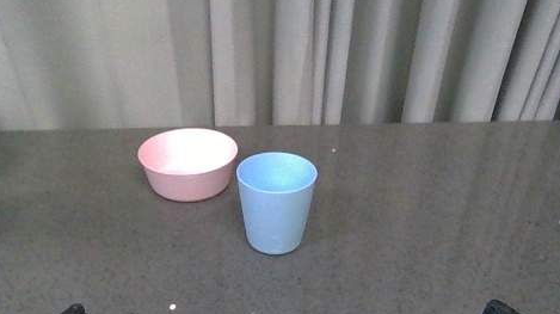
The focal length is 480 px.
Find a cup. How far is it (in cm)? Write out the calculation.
Position in the image: (276, 179)
Endpoints: (277, 152), (277, 253)
Span in the image = 253 − 152 = 101 px
Physical span ≈ 10.4 cm
Distance from the camera = focal length × physical span ÷ span in the image = 480 × 10.4 ÷ 101 = 49.4 cm
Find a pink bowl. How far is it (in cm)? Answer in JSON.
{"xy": [186, 161], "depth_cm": 62.4}
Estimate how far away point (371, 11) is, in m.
0.651
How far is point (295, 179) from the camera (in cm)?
48.4
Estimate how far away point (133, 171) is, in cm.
62.0
